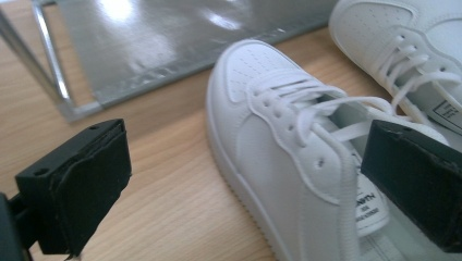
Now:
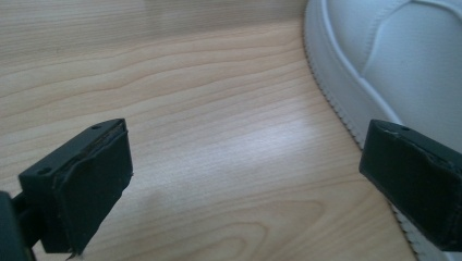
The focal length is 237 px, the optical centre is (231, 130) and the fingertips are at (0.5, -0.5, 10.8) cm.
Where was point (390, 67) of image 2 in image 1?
[250, 167]
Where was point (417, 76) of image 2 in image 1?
[265, 176]
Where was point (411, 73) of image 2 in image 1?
[262, 173]
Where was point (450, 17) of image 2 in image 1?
[269, 130]
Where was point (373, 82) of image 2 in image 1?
[245, 177]
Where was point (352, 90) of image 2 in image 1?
[237, 182]
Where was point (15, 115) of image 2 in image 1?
out of view
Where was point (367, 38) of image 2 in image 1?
[233, 143]
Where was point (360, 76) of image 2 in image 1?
[237, 172]
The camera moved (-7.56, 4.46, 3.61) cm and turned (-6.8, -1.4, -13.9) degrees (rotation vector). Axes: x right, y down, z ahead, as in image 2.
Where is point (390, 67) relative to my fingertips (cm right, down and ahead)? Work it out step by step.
Match in image 1: (250, 167)
Lens distortion: small
With the camera's turn undone = (250, 167) rotated by (6.8, 1.4, 13.9) degrees = (250, 143)
Shift in x = 250 - 390 = -140 px
Pixels from centre = 250 - 231 = 19 px
Depth = (focal length × move right - pixels from centre × move ahead) / shift = (237 × (-7.56) - 19 × 3.61) / (-140) = (-1791.72 - 68.59) / (-140) = -1860.31 / (-140) = 13.3 cm
Right of the camera = (x - centre x) × depth / focal length = (390 - 231) × 13.3 / 237 = 8.9 cm
Down from the camera = (y - centre y) × depth / focal length = (67 - 130) × 13.3 / 237 = -3.5 cm
Offset = (right, down, depth) - fingertips = (8.9, -3.5, 13.3) - (0.5, -0.5, 10.8) = (8.4, -3.0, 2.5) cm
If I closed now, would that point be between the fingertips? no
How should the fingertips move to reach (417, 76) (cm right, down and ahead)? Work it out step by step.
Match in image 1: (265, 176)
Lens distortion: small
With the camera's turn undone = (265, 176) rotated by (6.8, 1.4, 13.9) degrees = (262, 155)
Shift in x = 262 - 417 = -155 px
Pixels from centre = 262 - 231 = 31 px
Depth = (focal length × move right - pixels from centre × move ahead) / shift = (237 × (-7.56) - 31 × 3.61) / (-155) = (-1791.72 - 111.91) / (-155) = -1903.63 / (-155) = 12.3 cm
Right of the camera = (x - centre x) × depth / focal length = (417 - 231) × 12.3 / 237 = 9.7 cm
Down from the camera = (y - centre y) × depth / focal length = (76 - 130) × 12.3 / 237 = -2.8 cm
Offset = (right, down, depth) - fingertips = (9.7, -2.8, 12.3) - (0.5, -0.5, 10.8) = (9.2, -2.3, 1.5) cm
If I closed now, would that point be between the fingertips? no
